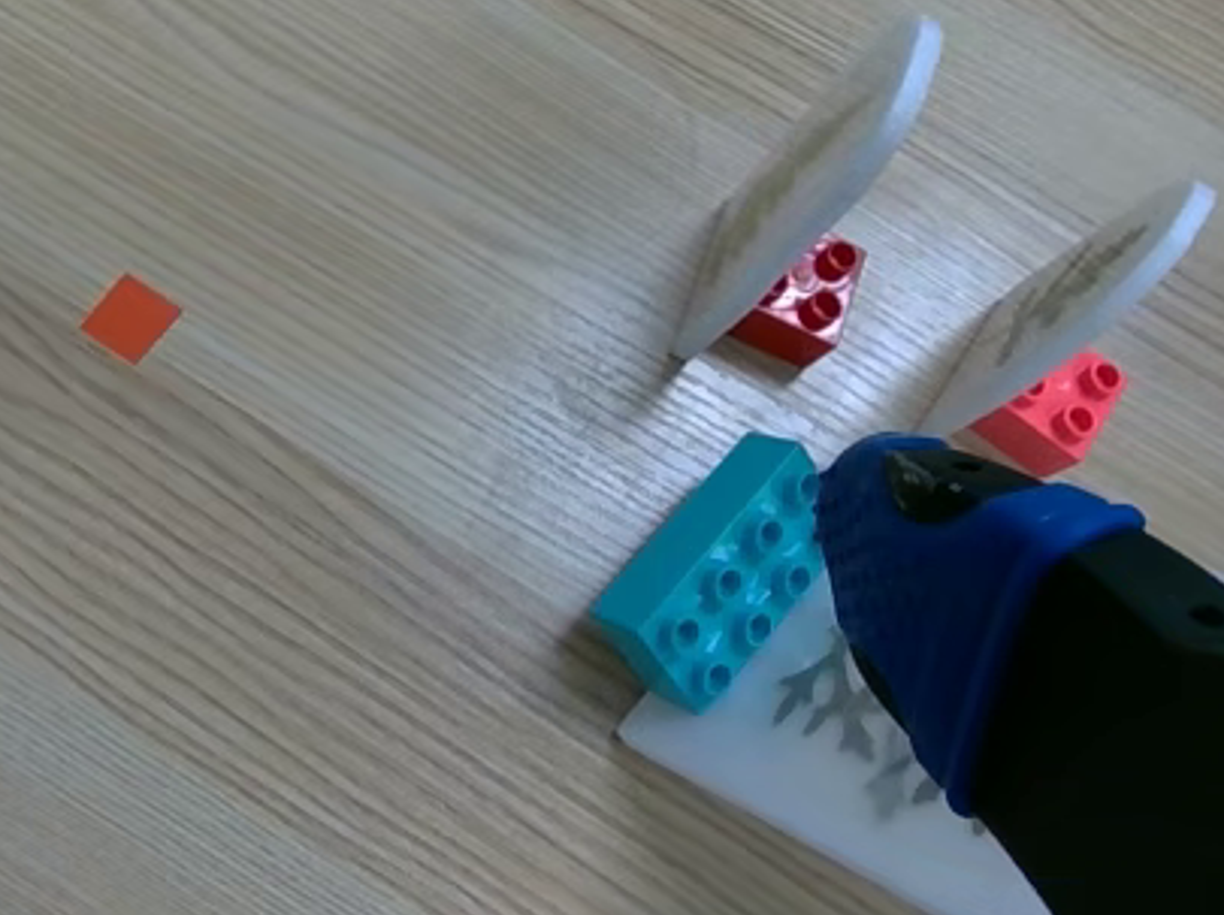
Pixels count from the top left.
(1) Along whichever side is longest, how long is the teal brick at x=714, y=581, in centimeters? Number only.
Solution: 6.8
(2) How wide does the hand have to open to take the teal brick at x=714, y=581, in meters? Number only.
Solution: 0.038
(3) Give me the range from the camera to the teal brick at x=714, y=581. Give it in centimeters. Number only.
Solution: 28.4
